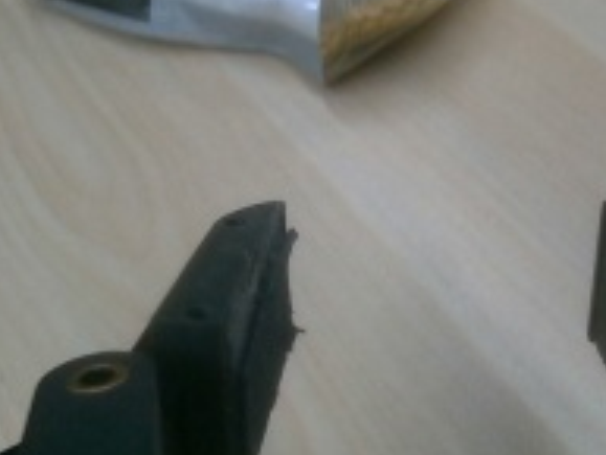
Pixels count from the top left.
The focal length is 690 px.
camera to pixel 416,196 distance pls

17.1 cm

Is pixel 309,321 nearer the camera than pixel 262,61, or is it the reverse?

Pixel 309,321

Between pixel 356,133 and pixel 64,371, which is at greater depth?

Pixel 356,133

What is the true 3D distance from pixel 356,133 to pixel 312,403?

7.3 cm

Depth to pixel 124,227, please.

18.2 cm

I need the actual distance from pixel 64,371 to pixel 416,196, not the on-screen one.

11.6 cm

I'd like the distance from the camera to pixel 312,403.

14.9 cm

